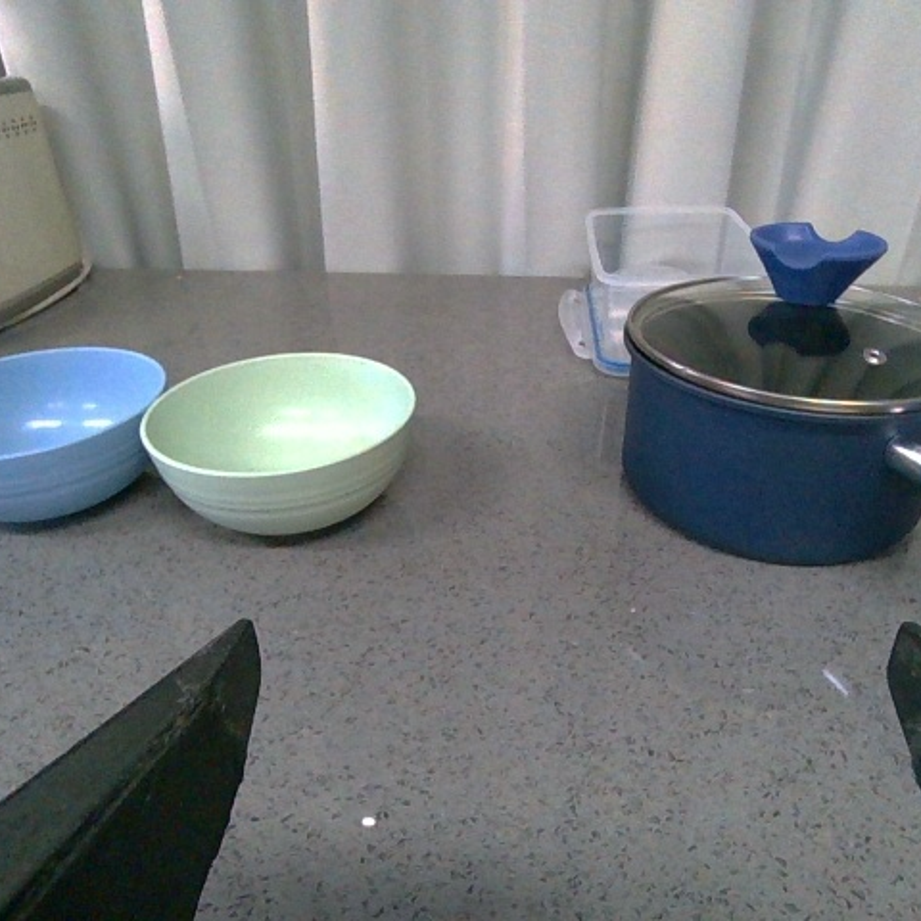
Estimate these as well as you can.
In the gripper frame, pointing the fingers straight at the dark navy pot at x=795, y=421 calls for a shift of 116 mm to the right and 73 mm down.
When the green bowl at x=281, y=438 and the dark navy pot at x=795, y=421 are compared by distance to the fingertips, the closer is the dark navy pot.
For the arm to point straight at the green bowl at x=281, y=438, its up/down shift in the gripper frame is 135 mm down.
